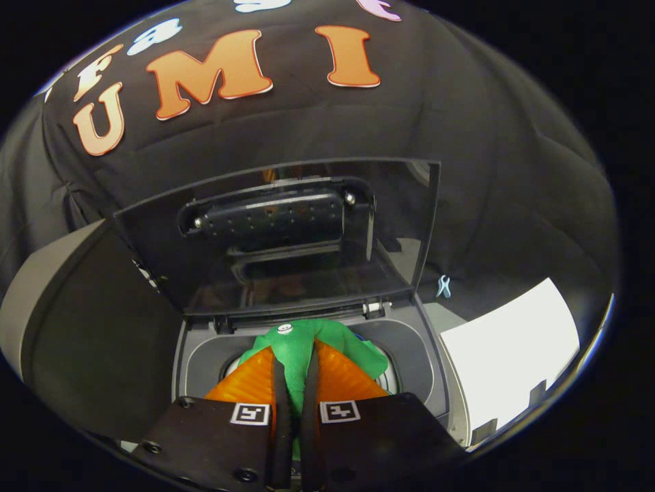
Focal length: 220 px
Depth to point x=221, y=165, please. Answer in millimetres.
Around 624 mm.
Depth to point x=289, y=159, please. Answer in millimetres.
Around 651 mm.
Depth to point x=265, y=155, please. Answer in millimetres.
Around 628 mm.
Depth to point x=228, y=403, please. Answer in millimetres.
Around 57 mm.
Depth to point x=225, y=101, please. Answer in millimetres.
Around 477 mm.
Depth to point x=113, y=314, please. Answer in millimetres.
Around 172 mm.
